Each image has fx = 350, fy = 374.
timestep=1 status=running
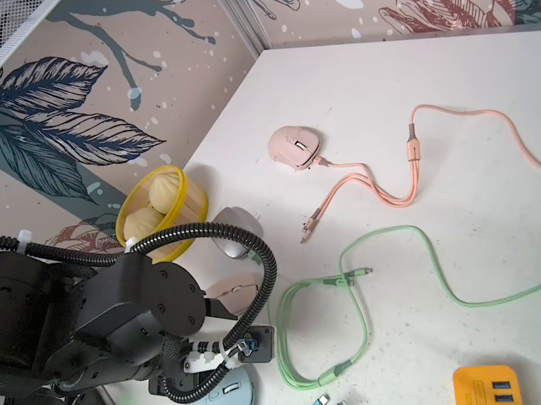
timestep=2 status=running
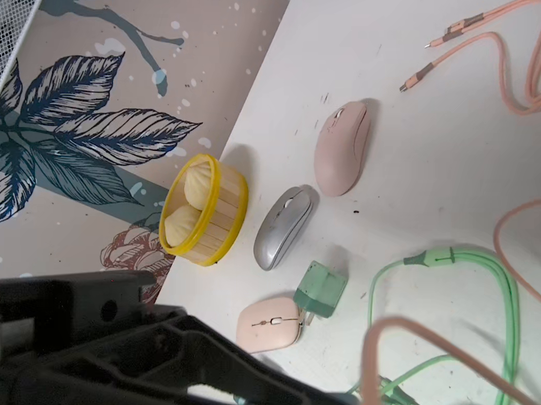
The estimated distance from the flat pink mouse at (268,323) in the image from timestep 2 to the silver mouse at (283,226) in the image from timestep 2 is 4.5 in.
